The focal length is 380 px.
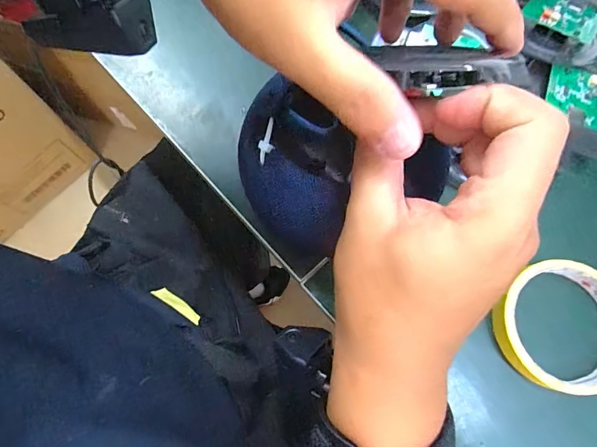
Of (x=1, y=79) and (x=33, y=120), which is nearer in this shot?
(x=1, y=79)

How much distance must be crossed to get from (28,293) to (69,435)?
100 mm

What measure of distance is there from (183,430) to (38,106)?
2.875 feet

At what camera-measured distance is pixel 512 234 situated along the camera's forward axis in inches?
5.54

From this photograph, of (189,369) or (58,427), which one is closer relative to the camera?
(58,427)

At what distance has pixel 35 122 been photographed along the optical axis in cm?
88.8

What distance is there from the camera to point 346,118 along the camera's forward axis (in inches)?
6.17

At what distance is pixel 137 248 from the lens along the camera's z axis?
0.421 m

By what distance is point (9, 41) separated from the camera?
34.54 inches

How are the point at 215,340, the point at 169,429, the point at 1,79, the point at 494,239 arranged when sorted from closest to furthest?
1. the point at 494,239
2. the point at 169,429
3. the point at 215,340
4. the point at 1,79

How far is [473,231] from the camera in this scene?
0.471 feet

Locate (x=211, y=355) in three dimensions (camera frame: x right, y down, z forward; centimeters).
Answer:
(-9.1, 13.7, 39.2)

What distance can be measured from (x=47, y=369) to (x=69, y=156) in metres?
0.944

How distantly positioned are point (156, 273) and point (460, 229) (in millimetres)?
354

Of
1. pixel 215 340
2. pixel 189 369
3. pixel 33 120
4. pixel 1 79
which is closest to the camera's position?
pixel 189 369

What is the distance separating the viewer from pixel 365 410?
176 mm

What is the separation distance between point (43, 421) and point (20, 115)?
34.34 inches

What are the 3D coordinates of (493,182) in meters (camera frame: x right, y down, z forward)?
(0.071, -0.015, 0.142)

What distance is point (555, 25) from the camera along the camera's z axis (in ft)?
1.058

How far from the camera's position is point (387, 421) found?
0.175m

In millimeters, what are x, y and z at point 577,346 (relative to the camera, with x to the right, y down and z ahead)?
(200, 89, 283)

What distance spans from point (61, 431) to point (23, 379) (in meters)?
0.041

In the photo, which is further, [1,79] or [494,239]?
[1,79]
